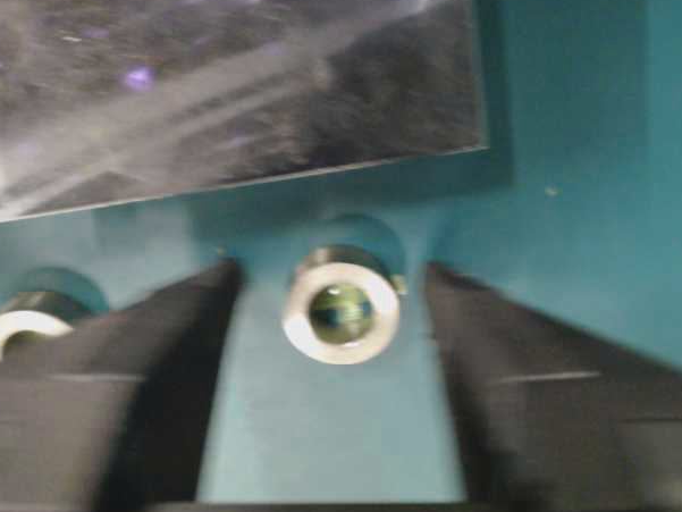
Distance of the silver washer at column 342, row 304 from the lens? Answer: approximately 169 millimetres
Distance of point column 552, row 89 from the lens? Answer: approximately 151 millimetres
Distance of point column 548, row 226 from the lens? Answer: approximately 162 millimetres
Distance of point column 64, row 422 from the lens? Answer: approximately 81 millimetres
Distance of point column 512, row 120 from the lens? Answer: approximately 153 millimetres
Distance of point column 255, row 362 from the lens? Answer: approximately 175 millimetres
